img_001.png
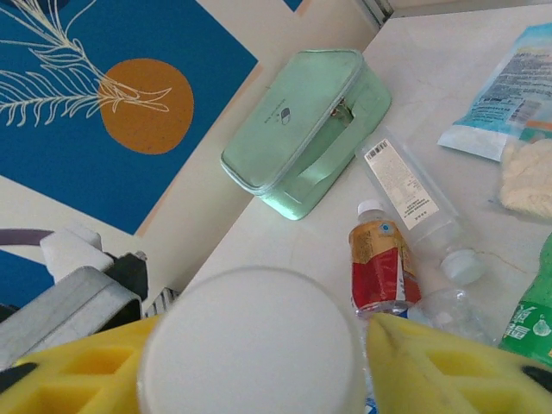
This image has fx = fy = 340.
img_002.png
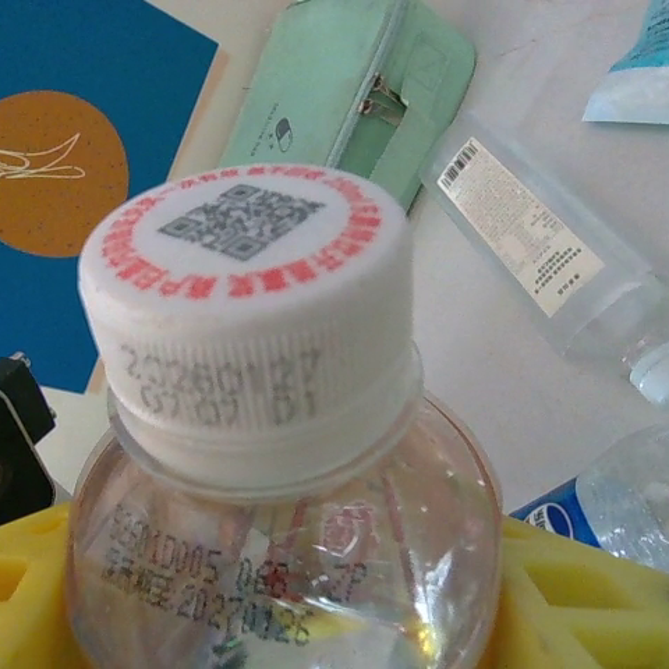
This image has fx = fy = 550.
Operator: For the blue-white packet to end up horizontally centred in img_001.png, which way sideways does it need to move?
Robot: left
